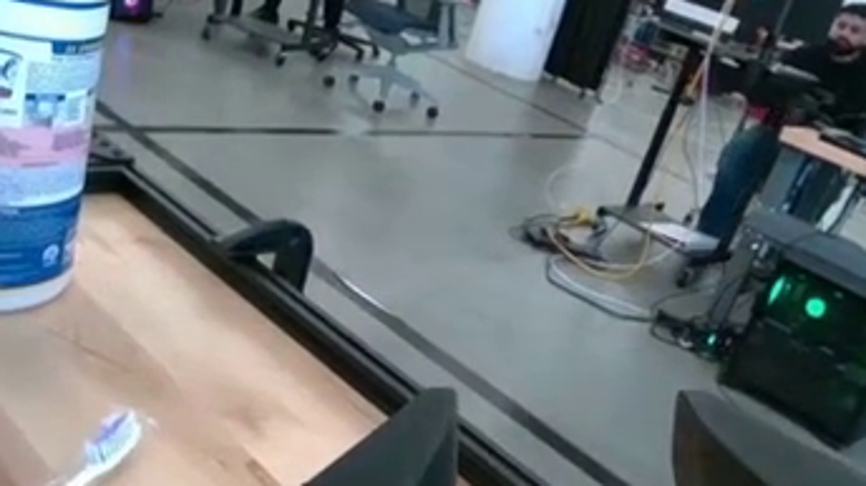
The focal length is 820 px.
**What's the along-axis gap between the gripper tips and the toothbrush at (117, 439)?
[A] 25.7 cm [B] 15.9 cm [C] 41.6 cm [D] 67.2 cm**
A

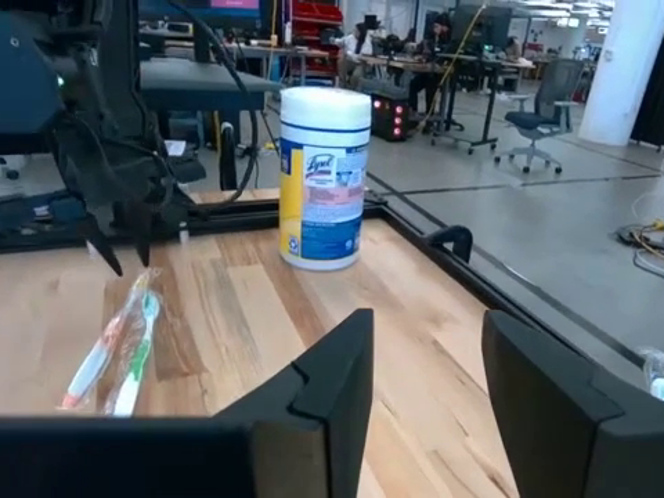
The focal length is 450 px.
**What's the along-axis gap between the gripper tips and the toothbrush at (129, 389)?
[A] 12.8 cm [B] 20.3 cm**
B

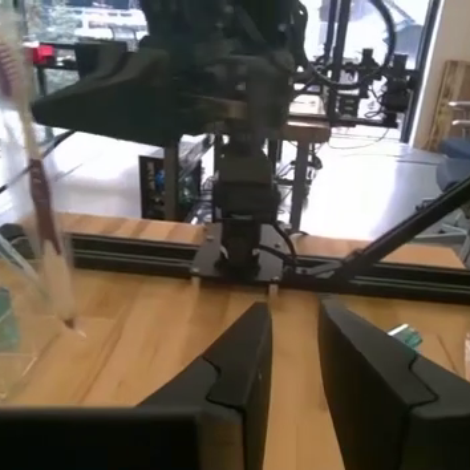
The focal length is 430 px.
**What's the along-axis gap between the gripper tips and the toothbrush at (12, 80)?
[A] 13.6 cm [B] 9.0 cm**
A

